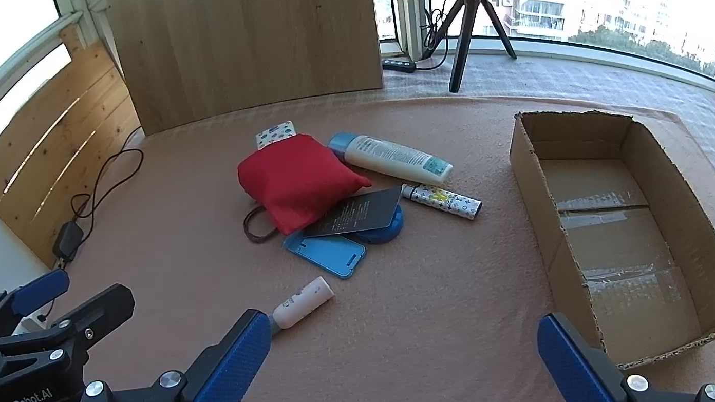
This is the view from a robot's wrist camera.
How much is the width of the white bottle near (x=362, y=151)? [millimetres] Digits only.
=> 36
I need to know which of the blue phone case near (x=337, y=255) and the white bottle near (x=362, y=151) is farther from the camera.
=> white bottle
